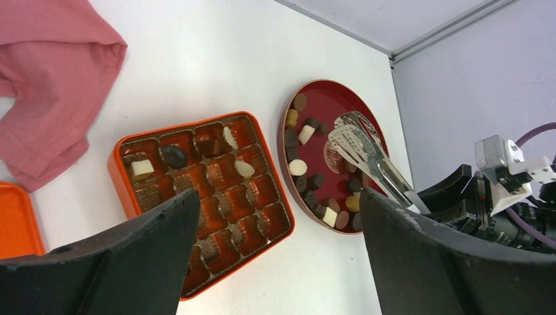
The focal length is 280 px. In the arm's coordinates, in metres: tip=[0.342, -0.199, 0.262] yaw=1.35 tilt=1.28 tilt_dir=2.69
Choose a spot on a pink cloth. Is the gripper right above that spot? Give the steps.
Pink cloth: pixel (53, 79)
Where the gripper would land: (156, 227)
Error right in the picture: about -0.123 m
Error up in the picture: about 0.127 m
Picture right, in the arm's axes = (cos(yaw), sin(yaw)) = (cos(1.35), sin(1.35)) = (0.219, 0.976)
Picture up, in the arm's axes = (-sin(yaw), cos(yaw)) = (-0.976, 0.219)
Move = error right * picture right + error up * picture up = -0.123 * (0.219, 0.976) + 0.127 * (-0.976, 0.219) = (-0.151, -0.092) m
Goal = tip + move = (0.342, -0.199) + (-0.151, -0.092) = (0.191, -0.291) m
Length of the move = sqrt((-0.151)^2 + (-0.092)^2) = 0.177 m
Lined up (within 0.02 m)? 0.177 >= 0.02, so no
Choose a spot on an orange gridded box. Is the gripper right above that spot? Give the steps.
Orange gridded box: pixel (120, 176)
Where the gripper would land: (156, 227)
Error right in the picture: about -0.053 m
Error up in the picture: about 0.044 m
Picture right, in the arm's axes = (cos(yaw), sin(yaw)) = (cos(1.35), sin(1.35)) = (0.219, 0.976)
Picture up, in the arm's axes = (-sin(yaw), cos(yaw)) = (-0.976, 0.219)
Move = error right * picture right + error up * picture up = -0.053 * (0.219, 0.976) + 0.044 * (-0.976, 0.219) = (-0.055, -0.042) m
Goal = tip + move = (0.342, -0.199) + (-0.055, -0.042) = (0.287, -0.241) m
Length of the move = sqrt((-0.055)^2 + (-0.042)^2) = 0.069 m
Lined up (within 0.02 m)? 0.069 >= 0.02, so no
